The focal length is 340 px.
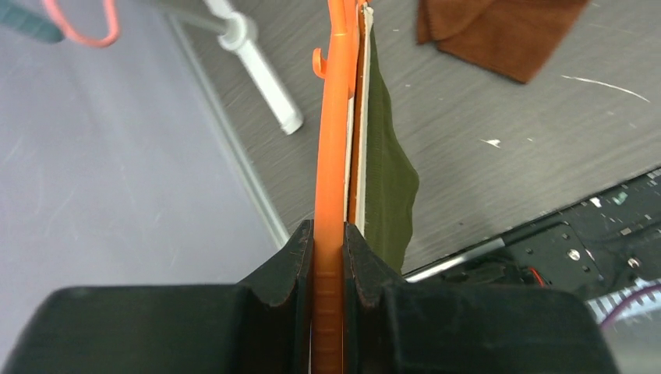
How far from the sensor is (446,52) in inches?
15.83

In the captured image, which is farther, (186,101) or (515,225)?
(186,101)

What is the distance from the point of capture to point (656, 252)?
343mm

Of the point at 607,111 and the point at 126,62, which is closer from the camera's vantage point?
the point at 607,111

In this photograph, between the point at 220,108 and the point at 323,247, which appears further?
the point at 220,108

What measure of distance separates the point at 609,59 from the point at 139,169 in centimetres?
57.0

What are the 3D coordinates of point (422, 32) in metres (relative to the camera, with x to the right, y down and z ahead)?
(0.112, -0.189, 0.403)

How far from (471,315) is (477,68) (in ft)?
1.403

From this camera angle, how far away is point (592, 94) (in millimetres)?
355

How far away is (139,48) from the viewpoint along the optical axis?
22.21 inches

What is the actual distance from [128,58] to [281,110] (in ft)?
0.895

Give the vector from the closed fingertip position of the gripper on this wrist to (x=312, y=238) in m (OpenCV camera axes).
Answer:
(-0.004, -0.001, -0.030)

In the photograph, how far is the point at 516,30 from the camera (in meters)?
0.357

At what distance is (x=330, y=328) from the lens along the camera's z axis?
0.100 m

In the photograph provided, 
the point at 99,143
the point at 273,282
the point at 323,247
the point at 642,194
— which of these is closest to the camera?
the point at 273,282

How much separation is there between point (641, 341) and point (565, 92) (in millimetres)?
279

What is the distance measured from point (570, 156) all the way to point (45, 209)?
562 millimetres

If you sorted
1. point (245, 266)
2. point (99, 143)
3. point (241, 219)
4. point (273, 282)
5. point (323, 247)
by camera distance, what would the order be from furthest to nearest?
point (241, 219) → point (245, 266) → point (99, 143) → point (323, 247) → point (273, 282)

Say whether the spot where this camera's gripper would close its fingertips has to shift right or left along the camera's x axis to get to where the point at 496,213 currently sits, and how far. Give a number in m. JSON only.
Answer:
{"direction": "right", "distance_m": 0.205}

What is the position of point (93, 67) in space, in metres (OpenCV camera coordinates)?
(-0.336, -0.173, 0.474)

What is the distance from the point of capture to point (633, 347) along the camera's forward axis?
1.181 ft

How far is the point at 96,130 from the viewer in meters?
0.430

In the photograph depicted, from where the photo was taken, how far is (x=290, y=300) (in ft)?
0.213

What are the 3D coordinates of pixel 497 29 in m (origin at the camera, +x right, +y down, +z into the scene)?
(0.184, -0.175, 0.365)

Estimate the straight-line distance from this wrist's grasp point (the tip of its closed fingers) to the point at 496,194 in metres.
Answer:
0.326

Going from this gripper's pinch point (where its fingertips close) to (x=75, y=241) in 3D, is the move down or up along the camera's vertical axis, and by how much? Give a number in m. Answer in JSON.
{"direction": "down", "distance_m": 0.037}

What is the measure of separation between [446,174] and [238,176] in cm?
33.1
